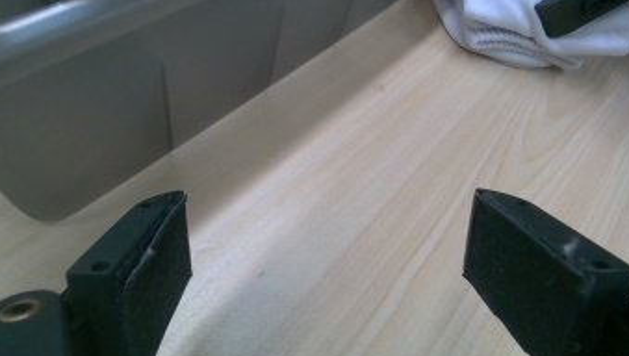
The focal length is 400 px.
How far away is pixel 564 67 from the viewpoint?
0.846 ft

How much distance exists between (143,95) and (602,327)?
12.9 centimetres

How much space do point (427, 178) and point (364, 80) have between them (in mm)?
66

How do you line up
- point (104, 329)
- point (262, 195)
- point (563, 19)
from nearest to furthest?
point (104, 329) < point (262, 195) < point (563, 19)

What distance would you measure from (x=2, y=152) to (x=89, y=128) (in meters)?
0.024

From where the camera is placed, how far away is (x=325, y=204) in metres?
0.169

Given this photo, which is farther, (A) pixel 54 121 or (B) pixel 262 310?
(B) pixel 262 310

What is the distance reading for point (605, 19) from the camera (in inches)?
9.04

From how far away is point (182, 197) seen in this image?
0.094m

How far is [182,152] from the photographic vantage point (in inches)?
6.61

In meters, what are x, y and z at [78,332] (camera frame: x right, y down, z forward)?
(-0.038, 0.025, 0.061)

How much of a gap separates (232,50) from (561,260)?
0.125 m

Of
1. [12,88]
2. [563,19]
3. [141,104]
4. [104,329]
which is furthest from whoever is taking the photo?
[563,19]

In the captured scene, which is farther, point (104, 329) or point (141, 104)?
point (141, 104)

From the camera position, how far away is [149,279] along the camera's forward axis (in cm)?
7.4

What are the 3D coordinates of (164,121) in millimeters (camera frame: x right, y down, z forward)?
(-56, -21, 146)

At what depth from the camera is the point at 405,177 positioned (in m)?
0.186

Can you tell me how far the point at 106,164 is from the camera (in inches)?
5.36

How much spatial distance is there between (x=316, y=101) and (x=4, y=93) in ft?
0.446

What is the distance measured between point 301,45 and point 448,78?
91mm

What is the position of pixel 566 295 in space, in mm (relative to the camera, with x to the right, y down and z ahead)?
(42, 20, 70)

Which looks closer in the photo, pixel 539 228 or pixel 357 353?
pixel 539 228

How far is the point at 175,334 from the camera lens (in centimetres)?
12.8
